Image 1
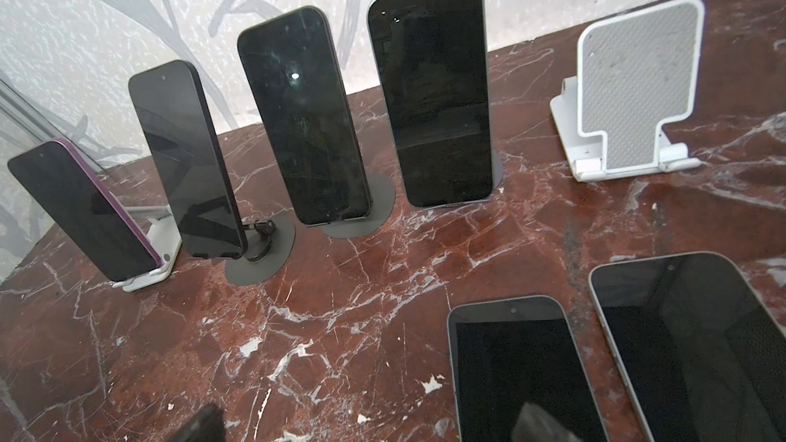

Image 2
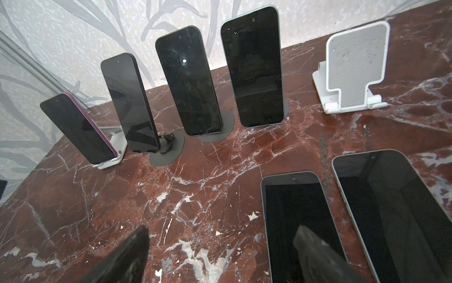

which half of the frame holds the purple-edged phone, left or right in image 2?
left
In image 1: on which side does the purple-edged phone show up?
left
